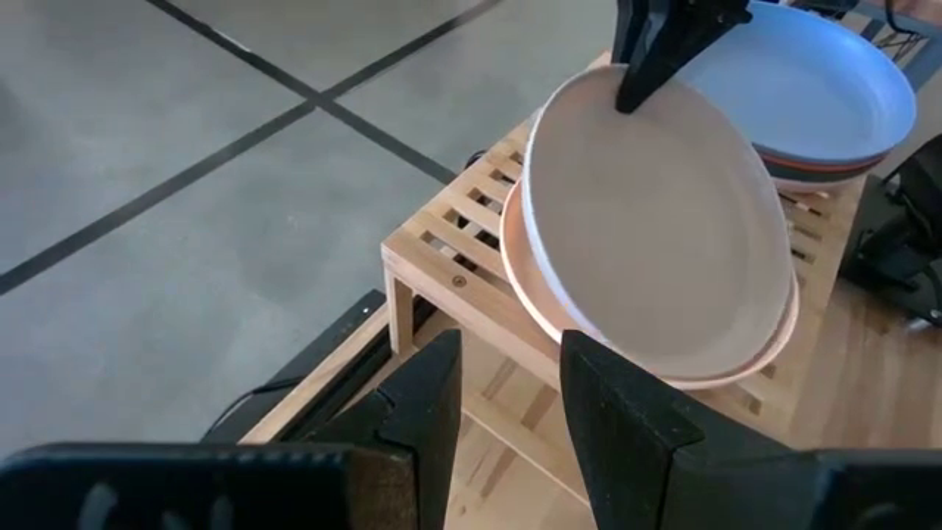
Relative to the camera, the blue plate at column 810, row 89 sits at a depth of 396 mm.
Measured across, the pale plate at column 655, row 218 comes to 179 mm.
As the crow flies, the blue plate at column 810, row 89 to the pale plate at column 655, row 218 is 237 mm.
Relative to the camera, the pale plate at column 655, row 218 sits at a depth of 288 mm.
